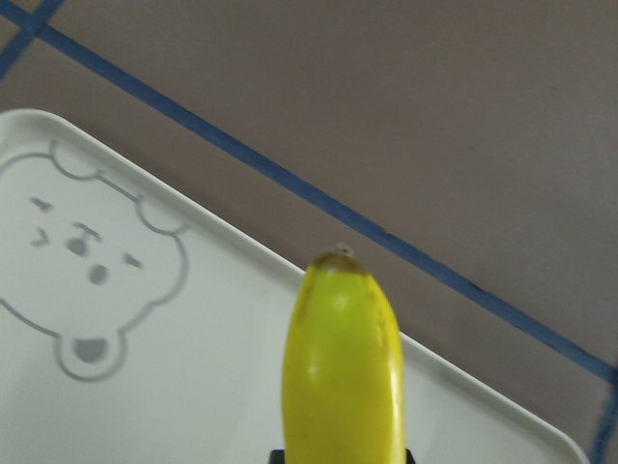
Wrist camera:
(1) What is the Euclidean distance between the spot at (475, 275) and the spot at (336, 399) (centimetres)? Tell me briefly.
Solution: distance from the spot at (475, 275) to the spot at (336, 399) is roughly 16.4cm
(2) What is the Euclidean distance between the spot at (536, 40) and the spot at (545, 23) (centimetres)? Tell me briefly.
Solution: distance from the spot at (536, 40) to the spot at (545, 23) is roughly 1.5cm
(3) What is the Euclidean distance between the spot at (367, 204) and the spot at (84, 362) (centimetres)? Tell me briefly.
Solution: distance from the spot at (367, 204) to the spot at (84, 362) is roughly 17.8cm
(4) camera distance: the spot at (84, 362) less than the spot at (536, 40)?
Solution: yes
